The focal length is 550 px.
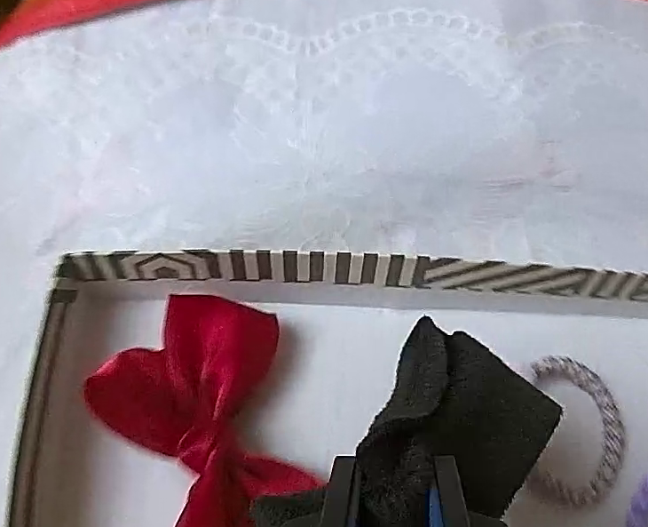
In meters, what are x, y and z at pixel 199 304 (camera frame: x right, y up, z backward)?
(-0.049, -0.015, -0.208)

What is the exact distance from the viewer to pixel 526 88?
0.855 ft

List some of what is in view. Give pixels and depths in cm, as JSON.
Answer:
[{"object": "black cloth", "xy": [451, 403], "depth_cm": 13.5}, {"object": "striped tray", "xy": [398, 272], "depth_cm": 21.3}]

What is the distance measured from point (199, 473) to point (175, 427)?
0.02 metres

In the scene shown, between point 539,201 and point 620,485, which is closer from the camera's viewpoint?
point 620,485

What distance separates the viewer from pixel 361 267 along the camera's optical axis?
0.21 meters

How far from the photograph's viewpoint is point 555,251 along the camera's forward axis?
0.25m

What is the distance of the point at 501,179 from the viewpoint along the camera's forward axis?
252 millimetres

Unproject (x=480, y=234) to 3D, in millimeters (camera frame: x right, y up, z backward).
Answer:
(72, 14, -246)

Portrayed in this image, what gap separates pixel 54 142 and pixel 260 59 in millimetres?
112

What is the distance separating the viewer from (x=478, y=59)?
262mm

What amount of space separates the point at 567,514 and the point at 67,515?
0.20 metres

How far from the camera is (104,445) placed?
0.20 metres

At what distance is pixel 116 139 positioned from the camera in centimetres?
25.2

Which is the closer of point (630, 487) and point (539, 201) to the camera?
point (630, 487)

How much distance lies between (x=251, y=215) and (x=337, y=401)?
90 mm

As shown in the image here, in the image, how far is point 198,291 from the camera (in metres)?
0.22

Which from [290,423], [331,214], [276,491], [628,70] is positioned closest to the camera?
[276,491]
